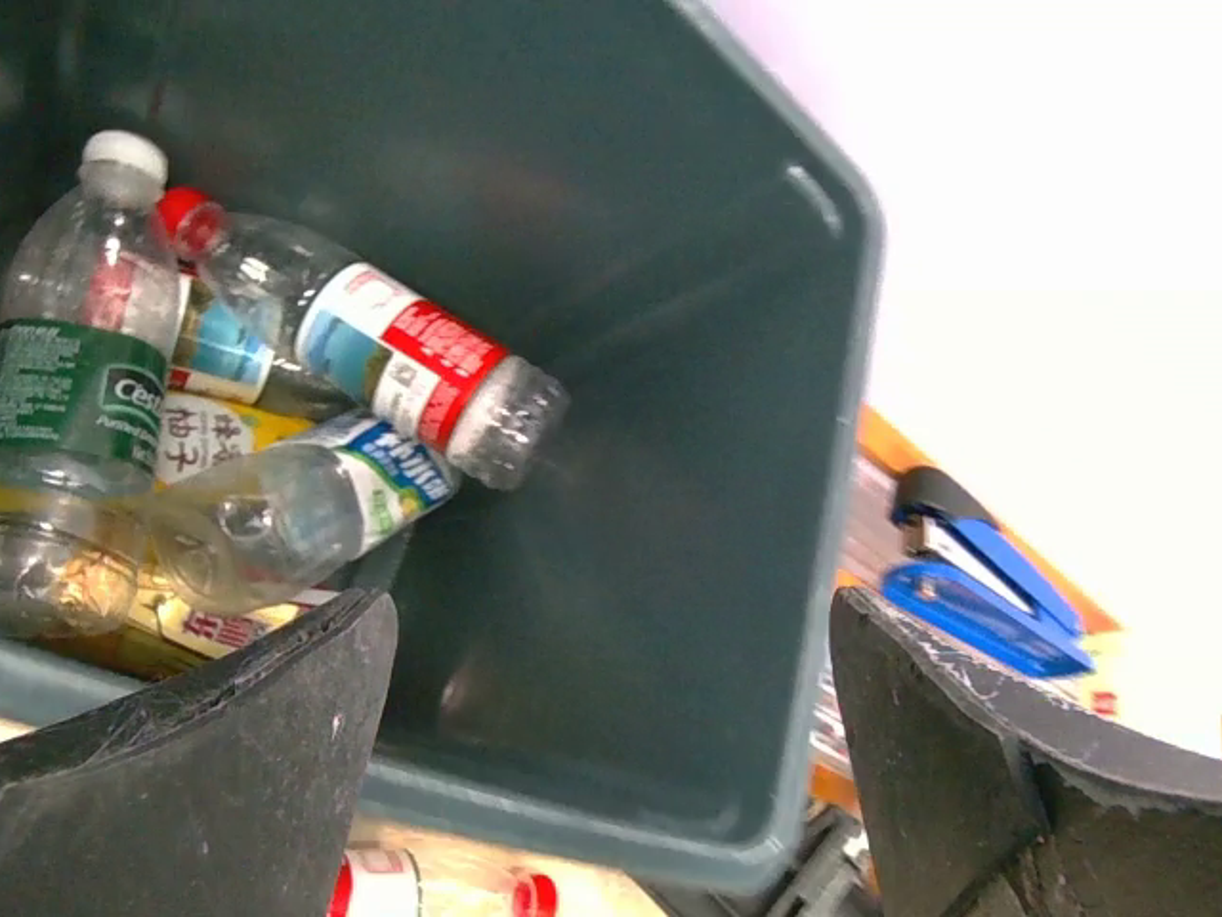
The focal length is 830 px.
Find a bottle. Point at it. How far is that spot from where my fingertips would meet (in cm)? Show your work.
Where the fingertips would meet: pixel (610, 600), depth ≈ 14.8 cm
Bottle: pixel (468, 400), depth ≈ 38.0 cm
Ahead = object depth − fingertip depth = 38.0 − 14.8 = 23.2 cm
Right of the fingertips ≈ -7.7 cm
Down from the fingertips ≈ -5.5 cm
Total distance = √(ahead² + right² + down²) = √(23.2² + (-7.7)² + (-5.5)²) = 25.1 cm
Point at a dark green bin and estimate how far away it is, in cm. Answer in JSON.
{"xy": [558, 157], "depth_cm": 35.0}
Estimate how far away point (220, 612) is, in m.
0.372
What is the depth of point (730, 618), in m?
0.286
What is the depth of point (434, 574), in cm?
48.4
